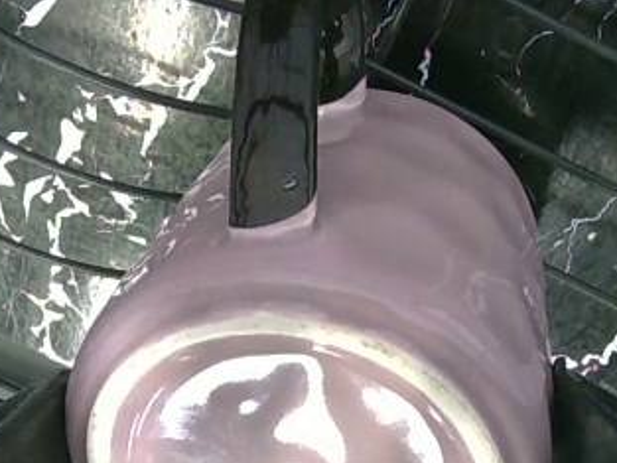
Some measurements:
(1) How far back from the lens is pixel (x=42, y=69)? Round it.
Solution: Approx. 22 centimeters.
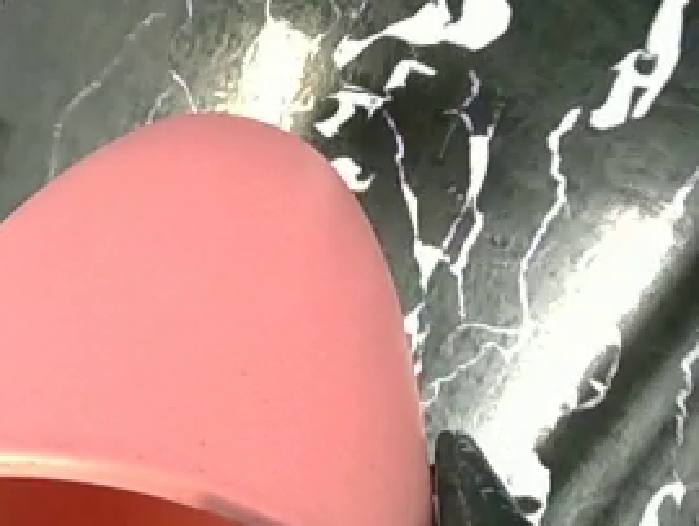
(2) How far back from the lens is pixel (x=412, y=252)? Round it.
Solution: Approx. 29 centimeters.
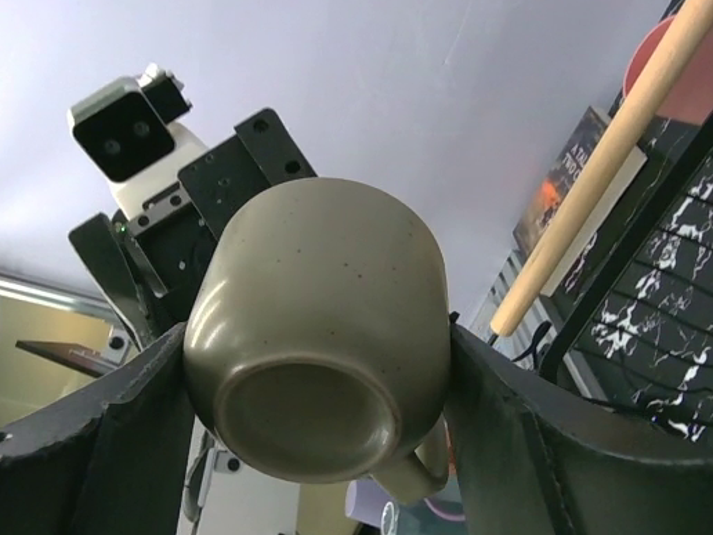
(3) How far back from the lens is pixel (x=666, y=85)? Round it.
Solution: Approx. 30 centimeters.
